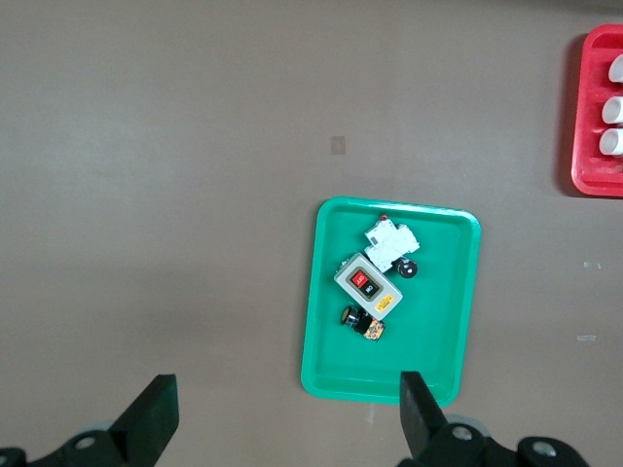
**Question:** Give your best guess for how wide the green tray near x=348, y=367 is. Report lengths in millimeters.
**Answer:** 263 mm

